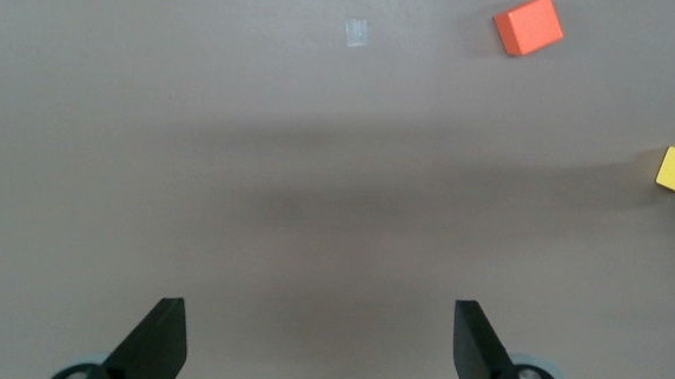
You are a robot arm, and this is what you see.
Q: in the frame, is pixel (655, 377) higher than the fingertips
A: no
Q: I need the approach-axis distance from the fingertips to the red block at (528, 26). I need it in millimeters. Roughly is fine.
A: 346
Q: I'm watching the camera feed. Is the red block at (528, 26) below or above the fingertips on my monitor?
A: above
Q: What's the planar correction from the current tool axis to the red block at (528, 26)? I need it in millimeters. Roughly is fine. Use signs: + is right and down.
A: [+204, -154]
